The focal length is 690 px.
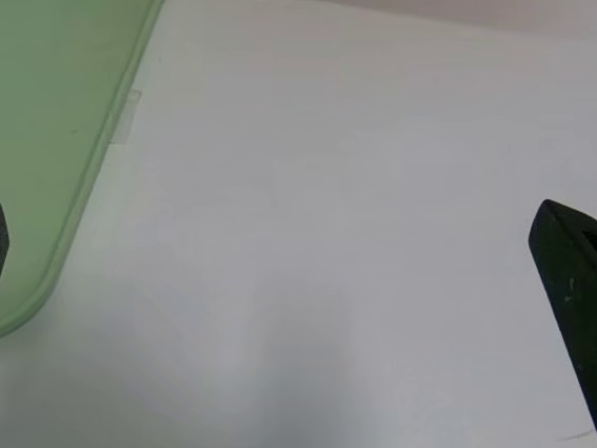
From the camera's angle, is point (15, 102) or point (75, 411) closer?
point (75, 411)

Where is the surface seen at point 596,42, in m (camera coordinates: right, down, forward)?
(0.148, -0.091, 0.370)

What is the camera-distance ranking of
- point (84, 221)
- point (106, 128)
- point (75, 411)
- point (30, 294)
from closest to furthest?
point (75, 411)
point (30, 294)
point (84, 221)
point (106, 128)

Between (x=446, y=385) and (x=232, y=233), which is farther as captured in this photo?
(x=232, y=233)

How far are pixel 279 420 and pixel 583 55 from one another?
0.805 ft

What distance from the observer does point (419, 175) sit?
0.308 m

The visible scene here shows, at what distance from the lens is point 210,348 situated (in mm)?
250

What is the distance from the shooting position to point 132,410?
0.233 meters

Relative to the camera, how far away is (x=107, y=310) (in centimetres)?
25.2

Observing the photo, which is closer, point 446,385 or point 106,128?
point 446,385

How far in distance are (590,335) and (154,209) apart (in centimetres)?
20.5

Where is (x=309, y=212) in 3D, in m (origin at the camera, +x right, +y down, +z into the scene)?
(0.003, -0.005, 0.289)

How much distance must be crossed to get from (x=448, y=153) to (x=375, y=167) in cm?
3.5

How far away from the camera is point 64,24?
1.079 ft

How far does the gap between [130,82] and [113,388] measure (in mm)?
147

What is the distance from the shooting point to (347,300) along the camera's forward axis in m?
0.269

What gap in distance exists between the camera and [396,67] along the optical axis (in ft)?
1.126

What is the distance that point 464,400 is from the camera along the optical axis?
253mm

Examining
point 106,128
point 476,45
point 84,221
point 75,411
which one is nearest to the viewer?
point 75,411

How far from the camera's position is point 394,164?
309mm

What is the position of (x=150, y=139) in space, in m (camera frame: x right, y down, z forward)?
(-0.067, -0.037, 0.300)

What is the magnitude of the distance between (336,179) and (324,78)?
6.0 centimetres

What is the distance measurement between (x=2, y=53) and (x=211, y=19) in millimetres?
104
